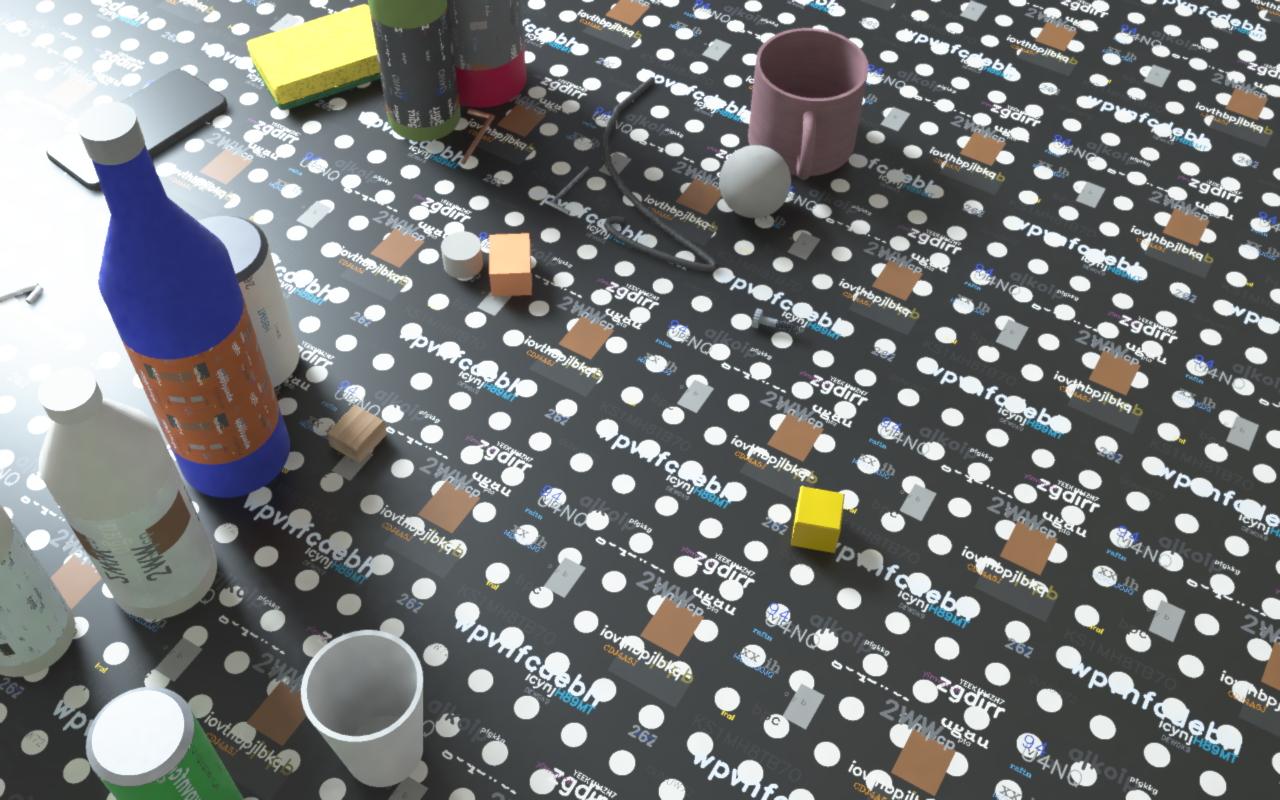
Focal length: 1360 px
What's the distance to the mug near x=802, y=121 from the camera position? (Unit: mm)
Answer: about 1077 mm
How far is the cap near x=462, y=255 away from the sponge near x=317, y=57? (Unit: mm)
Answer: about 266 mm
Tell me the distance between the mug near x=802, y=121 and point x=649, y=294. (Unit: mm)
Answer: about 189 mm
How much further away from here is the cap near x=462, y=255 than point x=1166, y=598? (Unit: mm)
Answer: about 146 mm
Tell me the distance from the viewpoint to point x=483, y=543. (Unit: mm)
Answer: about 906 mm
